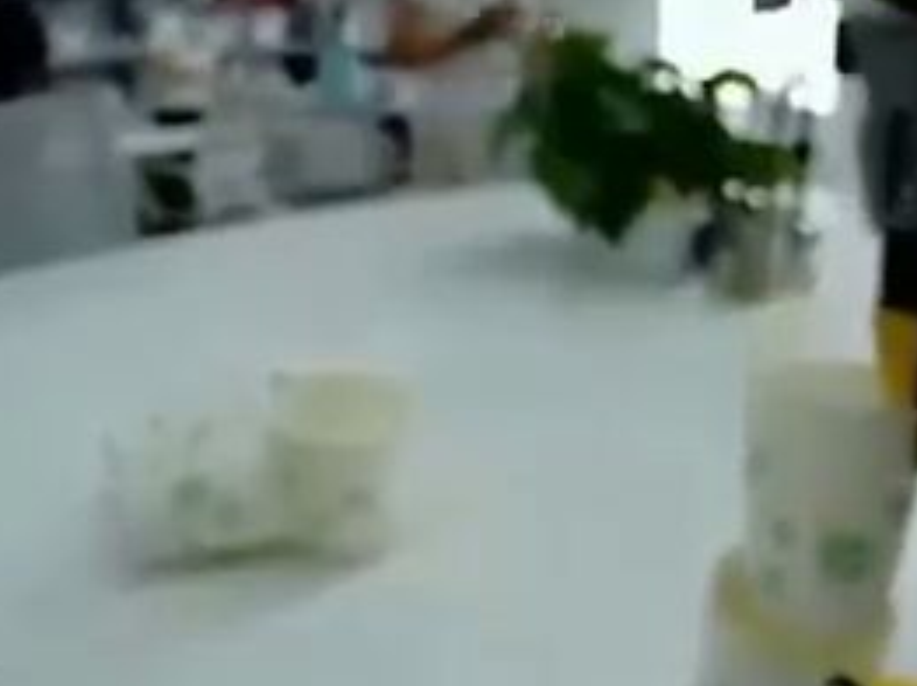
Question: A person stands across from the camera looking straight at it. To that person, is the potted plant at (628, 145) on the left or right side of the white paper cup at (337, 421)?
Answer: Left.

Question: Which way would a fan aimed from the potted plant at (628, 145) at the white paper cup at (337, 421) push the air, left or right as seen by the camera?
Answer: Left.

Question: With focus locked on the potted plant at (628, 145), does the white paper cup at (337, 421) sit in front of the focus or behind the focus?
Answer: In front of the focus.

